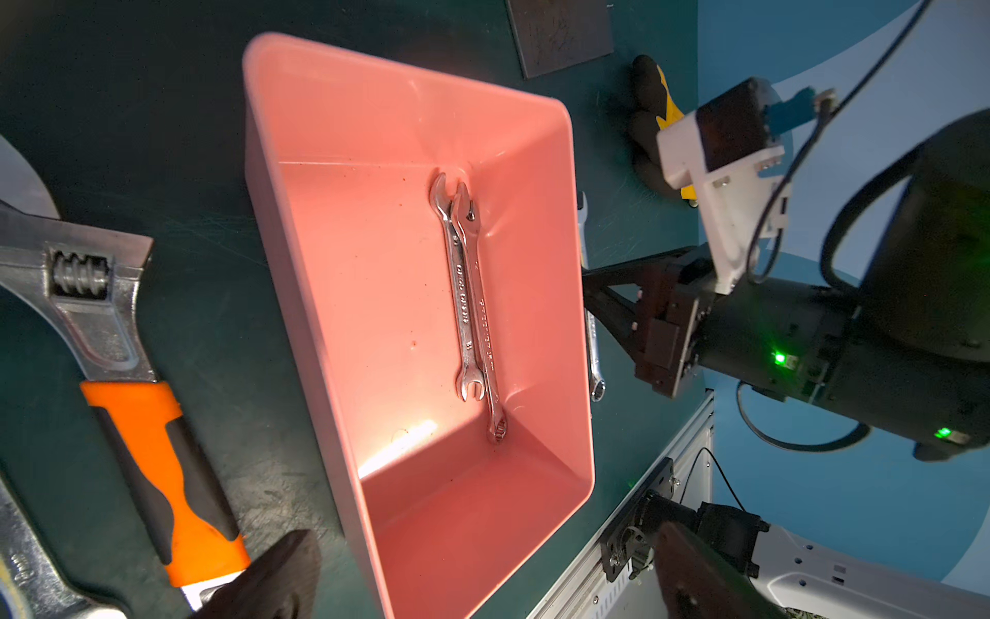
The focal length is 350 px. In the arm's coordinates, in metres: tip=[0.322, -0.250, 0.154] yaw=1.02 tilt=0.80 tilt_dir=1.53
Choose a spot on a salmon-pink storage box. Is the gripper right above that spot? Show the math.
Salmon-pink storage box: pixel (375, 269)
Where the gripper would land: (327, 396)
Offset right in the image ≈ 0.030 m
Offset up in the image ≈ 0.068 m
Image right, in the arm's axes = (cos(yaw), sin(yaw)) = (cos(1.02), sin(1.02)) = (0.523, 0.852)
Image up, in the arm's axes = (-sin(yaw), cos(yaw)) = (-0.852, 0.523)
Move = offset right × image right + offset up × image up = 0.030 × (0.523, 0.852) + 0.068 × (-0.852, 0.523) = (-0.042, 0.061) m
New position = tip + move = (0.322, -0.250) + (-0.042, 0.061) = (0.280, -0.189) m
Length of the move = √((-0.042)² + 0.061²) = 0.074 m
Lined up (within 0.02 m)? 0.074 ≥ 0.02, so no
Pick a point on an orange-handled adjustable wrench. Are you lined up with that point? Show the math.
Orange-handled adjustable wrench: pixel (161, 470)
Where the gripper would land: (327, 396)
Offset right in the image ≈ -0.071 m
Offset up in the image ≈ -0.013 m
Image right, in the arm's axes = (cos(yaw), sin(yaw)) = (cos(1.02), sin(1.02)) = (0.523, 0.852)
Image up, in the arm's axes = (-sin(yaw), cos(yaw)) = (-0.852, 0.523)
Move = offset right × image right + offset up × image up = -0.071 × (0.523, 0.852) + (-0.013) × (-0.852, 0.523) = (-0.026, -0.067) m
New position = tip + move = (0.322, -0.250) + (-0.026, -0.067) = (0.296, -0.317) m
Length of the move = √((-0.026)² + (-0.067)²) = 0.072 m
Lined up (within 0.02 m)? 0.072 ≥ 0.02, so no
